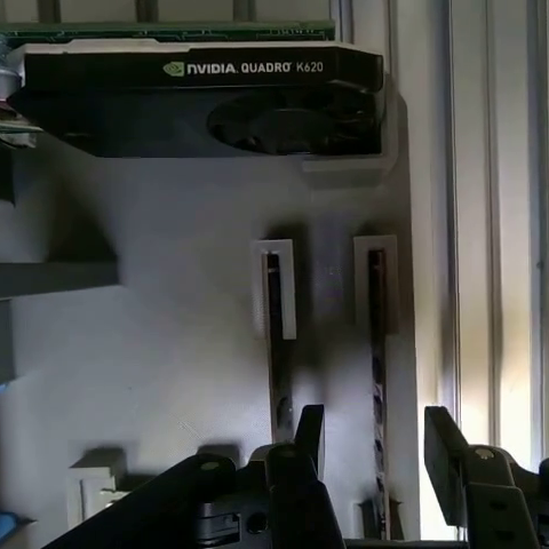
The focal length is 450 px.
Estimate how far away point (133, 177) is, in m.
0.175
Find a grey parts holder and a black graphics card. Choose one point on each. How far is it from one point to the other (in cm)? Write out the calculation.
Grey parts holder: pixel (170, 378), depth ≈ 18.0 cm
Black graphics card: pixel (205, 98), depth ≈ 10.9 cm
Difference across the image ≈ 9.0 cm
Depth difference = 18.0 - 10.9 = 7.1 cm
Total distance = √(difference across the image² + depth difference²) = √(9.0² + 7.1²) = 11.5 cm
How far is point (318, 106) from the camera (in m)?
0.117
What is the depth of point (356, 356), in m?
0.181
